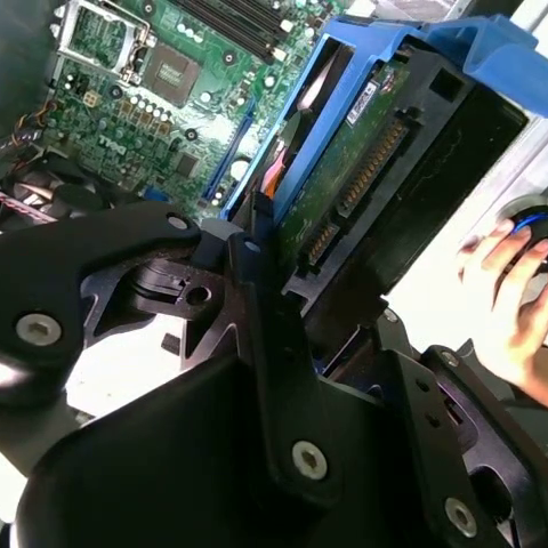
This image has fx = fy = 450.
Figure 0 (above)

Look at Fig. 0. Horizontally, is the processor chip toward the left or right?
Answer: Left.
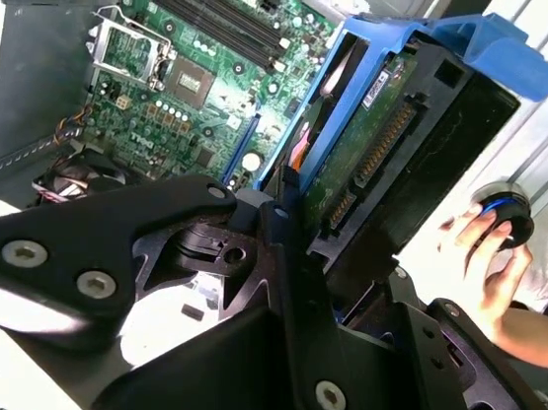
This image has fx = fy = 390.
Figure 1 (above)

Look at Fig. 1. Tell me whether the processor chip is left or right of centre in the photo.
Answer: Left.
